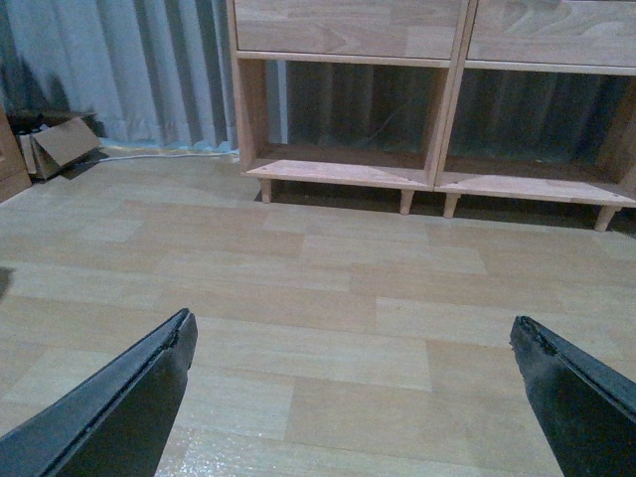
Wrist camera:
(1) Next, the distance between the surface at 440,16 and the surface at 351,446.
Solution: 1.004 meters.
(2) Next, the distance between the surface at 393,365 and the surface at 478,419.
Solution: 0.170 meters.
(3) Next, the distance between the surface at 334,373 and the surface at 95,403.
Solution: 0.709 meters.
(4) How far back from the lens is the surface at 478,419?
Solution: 0.662 meters.
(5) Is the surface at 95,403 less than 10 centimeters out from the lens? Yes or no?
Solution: Yes.
